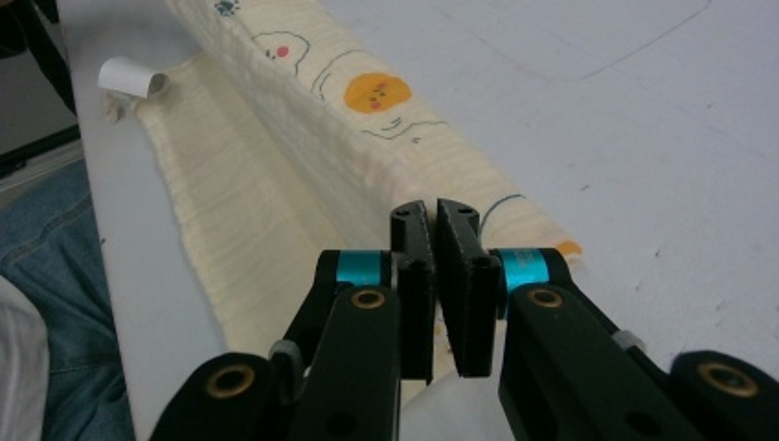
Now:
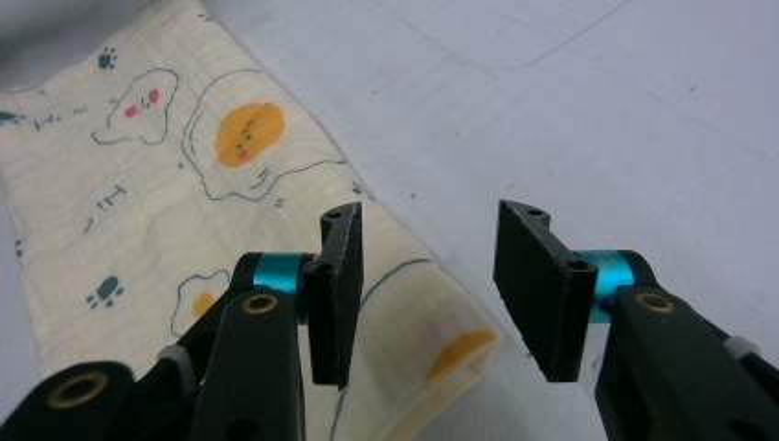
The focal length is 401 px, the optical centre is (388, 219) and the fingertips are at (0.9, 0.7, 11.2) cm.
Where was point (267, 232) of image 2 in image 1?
[402, 159]
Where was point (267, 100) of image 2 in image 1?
[394, 75]
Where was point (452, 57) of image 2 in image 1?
[520, 68]
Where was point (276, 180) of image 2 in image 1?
[411, 126]
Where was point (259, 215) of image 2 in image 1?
[393, 148]
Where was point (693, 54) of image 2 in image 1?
[711, 80]
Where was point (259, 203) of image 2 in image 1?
[393, 140]
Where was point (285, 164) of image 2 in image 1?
[419, 117]
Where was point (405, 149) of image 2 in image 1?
[489, 130]
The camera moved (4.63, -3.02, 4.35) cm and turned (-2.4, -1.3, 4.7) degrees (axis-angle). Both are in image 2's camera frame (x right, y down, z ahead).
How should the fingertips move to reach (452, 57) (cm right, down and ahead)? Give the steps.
Same point in image 1: (520, 68)
Lens distortion: small
Corrected for the turn = (520, 68) rotated by (2.4, 1.3, -4.7) degrees = (519, 36)
Shift in x = 519 − 452 = 67 px
Pixels from centre = 519 − 388 = 131 px
Depth = (focal length × move right − pixels from centre × move ahead) ÷ shift = (401 × 4.63 − 131 × 4.35) ÷ 67 = (1856.63 − 569.85) ÷ 67 = 1286.78 ÷ 67 = 19.2 cm
Right of the camera = (x − centre x) × depth ÷ focal length = (452 − 388) × 19.2 ÷ 401 = 3.1 cm
Down from the camera = (y − centre y) × depth ÷ focal length = (57 − 219) × 19.2 ÷ 401 = -7.8 cm
Offset = (right, down, depth) − fingertips = (3.1, -7.8, 19.2) − (0.9, 0.7, 11.2) = (2.2, -8.5, 8.0) cm
Is that point where the fingertips would close? no
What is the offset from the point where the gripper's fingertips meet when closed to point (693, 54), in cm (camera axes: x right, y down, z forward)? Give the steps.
Same point in image 1: (711, 80)
Lens distortion: small
Corrected for the turn = (711, 80) rotated by (2.4, 1.3, -4.7) degrees = (718, 31)
Shift in x = 718 − 693 = 25 px
Pixels from centre = 718 − 388 = 330 px
Depth = (focal length × move right − pixels from centre × move ahead) ÷ shift = (401 × 4.63 − 330 × 4.35) ÷ 25 = (1856.63 − 1435.5) ÷ 25 = 421.13 ÷ 25 = 16.8 cm
Right of the camera = (x − centre x) × depth ÷ focal length = (693 − 388) × 16.8 ÷ 401 = 12.8 cm
Down from the camera = (y − centre y) × depth ÷ focal length = (54 − 219) × 16.8 ÷ 401 = -6.9 cm
Offset = (right, down, depth) − fingertips = (12.8, -6.9, 16.8) − (0.9, 0.7, 11.2) = (11.9, -7.6, 5.6) cm
Is that point where the fingertips would close? no
